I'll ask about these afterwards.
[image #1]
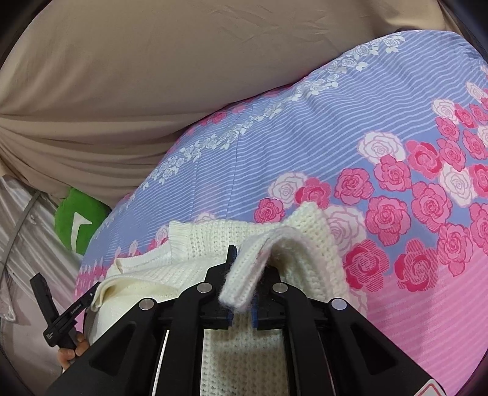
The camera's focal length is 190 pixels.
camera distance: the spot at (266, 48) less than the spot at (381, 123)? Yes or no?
No.

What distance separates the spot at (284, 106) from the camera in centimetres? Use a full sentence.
The spot at (284, 106) has a depth from the camera of 21.5 centimeters.

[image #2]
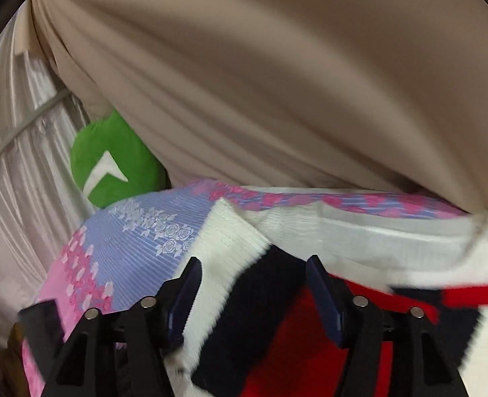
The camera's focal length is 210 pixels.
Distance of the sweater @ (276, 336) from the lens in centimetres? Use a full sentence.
The picture puts the sweater @ (276, 336) at a depth of 14.0 centimeters.

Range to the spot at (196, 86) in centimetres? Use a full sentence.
From the lens, the spot at (196, 86) is about 23.3 centimeters away.

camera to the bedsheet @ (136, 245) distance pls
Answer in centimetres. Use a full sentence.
The distance between the lens and the bedsheet @ (136, 245) is 29.6 centimeters.

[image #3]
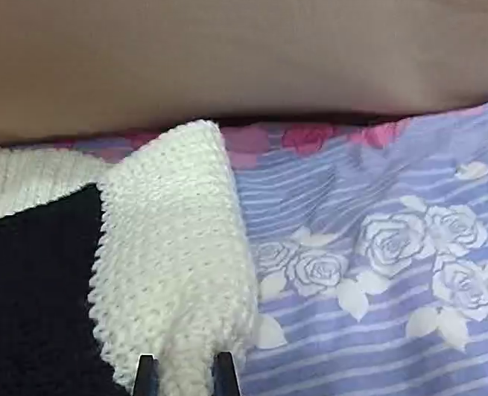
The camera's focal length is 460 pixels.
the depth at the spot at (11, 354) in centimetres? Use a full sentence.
The camera is separated from the spot at (11, 354) by 11.4 centimeters.

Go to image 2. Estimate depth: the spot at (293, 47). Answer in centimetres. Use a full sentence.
Measured from the camera, the spot at (293, 47) is 11.8 centimeters away.

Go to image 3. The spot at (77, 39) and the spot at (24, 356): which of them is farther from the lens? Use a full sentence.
Of the spot at (77, 39) and the spot at (24, 356), the more remote from the camera is the spot at (77, 39).

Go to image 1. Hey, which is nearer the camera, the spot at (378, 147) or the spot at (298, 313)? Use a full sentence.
Of the spot at (298, 313) and the spot at (378, 147), the one nearer the lens is the spot at (298, 313).

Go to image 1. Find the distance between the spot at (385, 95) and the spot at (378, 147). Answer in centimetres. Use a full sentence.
The distance separating the spot at (385, 95) and the spot at (378, 147) is roughly 7.8 centimeters.

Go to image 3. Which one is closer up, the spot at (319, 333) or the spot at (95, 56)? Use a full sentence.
Of the spot at (319, 333) and the spot at (95, 56), the one in front from the camera's view is the spot at (319, 333).

